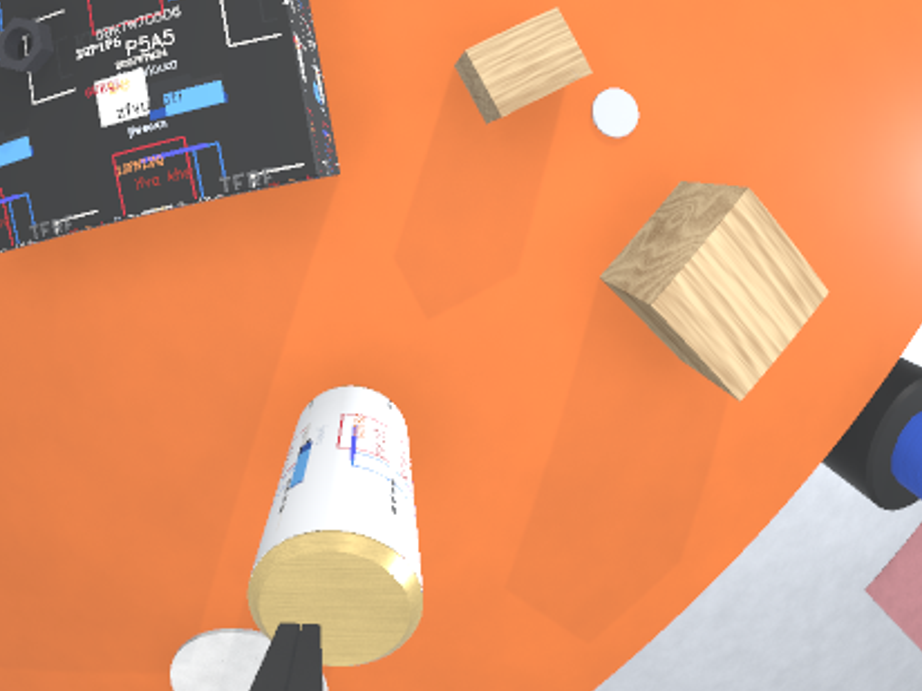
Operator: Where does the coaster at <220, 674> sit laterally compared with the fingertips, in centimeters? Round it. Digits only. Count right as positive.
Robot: -8
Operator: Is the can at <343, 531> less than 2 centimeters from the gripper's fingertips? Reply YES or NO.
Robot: NO
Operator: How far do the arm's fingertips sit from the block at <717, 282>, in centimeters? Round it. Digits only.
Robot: 19
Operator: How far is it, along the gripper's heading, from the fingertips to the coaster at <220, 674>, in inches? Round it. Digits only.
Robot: 6
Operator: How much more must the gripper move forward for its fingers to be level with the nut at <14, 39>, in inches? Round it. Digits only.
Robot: 2
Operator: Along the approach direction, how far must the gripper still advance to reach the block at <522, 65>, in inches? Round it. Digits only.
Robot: 5
